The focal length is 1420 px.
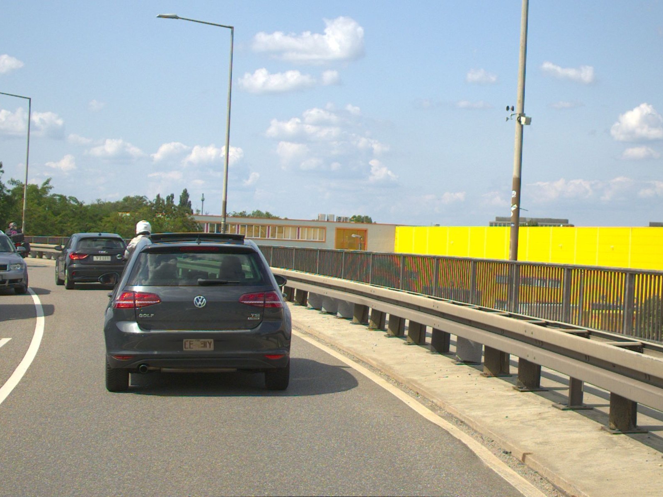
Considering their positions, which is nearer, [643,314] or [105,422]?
[105,422]

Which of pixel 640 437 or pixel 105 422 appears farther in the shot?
pixel 105 422

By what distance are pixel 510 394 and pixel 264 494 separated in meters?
4.61

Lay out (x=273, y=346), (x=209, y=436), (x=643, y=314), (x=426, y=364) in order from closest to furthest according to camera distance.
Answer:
(x=209, y=436) < (x=273, y=346) < (x=426, y=364) < (x=643, y=314)

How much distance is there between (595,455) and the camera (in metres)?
9.12

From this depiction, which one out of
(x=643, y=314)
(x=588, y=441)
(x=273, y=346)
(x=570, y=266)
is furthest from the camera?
(x=570, y=266)

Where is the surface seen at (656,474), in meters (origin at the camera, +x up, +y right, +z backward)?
(-1.31, 1.90, -8.31)

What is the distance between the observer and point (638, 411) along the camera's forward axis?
9767 mm

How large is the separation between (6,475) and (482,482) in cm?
295

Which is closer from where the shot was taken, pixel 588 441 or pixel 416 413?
pixel 588 441

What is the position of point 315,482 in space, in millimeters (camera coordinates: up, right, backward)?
(-1402, -93, -8554)

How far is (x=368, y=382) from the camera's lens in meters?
14.2

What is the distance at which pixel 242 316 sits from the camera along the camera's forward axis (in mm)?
12223

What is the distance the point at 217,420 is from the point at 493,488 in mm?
3540

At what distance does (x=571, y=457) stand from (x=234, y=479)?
216 cm

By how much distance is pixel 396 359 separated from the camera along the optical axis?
15899 millimetres

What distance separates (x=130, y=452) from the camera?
957 cm

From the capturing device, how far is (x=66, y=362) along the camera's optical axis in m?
16.0

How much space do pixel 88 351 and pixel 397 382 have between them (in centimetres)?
494

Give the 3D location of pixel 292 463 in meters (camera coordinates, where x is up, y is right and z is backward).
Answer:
(-1.39, -0.25, -9.24)

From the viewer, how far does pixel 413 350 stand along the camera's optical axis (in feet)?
55.5

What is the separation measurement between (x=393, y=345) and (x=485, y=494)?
31.3 ft

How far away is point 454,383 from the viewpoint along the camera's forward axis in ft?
43.9
